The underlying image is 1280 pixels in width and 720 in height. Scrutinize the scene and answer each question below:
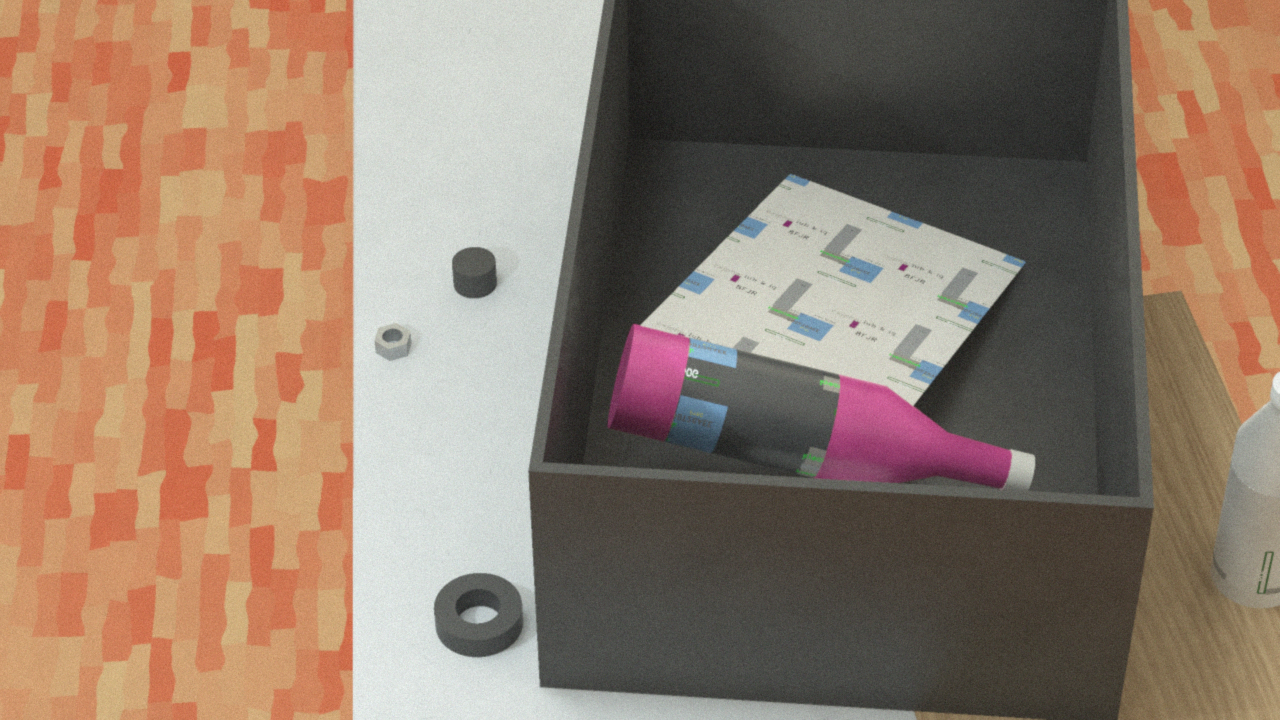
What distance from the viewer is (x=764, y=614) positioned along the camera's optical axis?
1934 millimetres

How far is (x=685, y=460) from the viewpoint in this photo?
7.086 feet

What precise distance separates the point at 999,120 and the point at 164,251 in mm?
1414

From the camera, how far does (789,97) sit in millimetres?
2380

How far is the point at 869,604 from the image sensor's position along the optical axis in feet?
6.290

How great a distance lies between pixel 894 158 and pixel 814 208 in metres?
0.110

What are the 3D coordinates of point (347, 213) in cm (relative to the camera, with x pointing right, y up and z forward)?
(-35.9, 18.0, 353.4)

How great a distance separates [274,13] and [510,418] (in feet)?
5.713

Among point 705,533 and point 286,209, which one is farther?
point 286,209

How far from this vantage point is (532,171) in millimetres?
2404

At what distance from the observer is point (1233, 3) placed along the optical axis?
12.520ft

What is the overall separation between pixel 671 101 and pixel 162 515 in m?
1.035

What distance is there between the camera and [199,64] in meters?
3.744

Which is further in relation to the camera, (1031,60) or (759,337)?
(1031,60)

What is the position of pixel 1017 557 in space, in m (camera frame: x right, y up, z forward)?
(0.245, -0.128, 1.872)

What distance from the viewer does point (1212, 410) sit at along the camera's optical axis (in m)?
2.196

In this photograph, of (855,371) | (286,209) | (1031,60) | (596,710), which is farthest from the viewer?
(286,209)
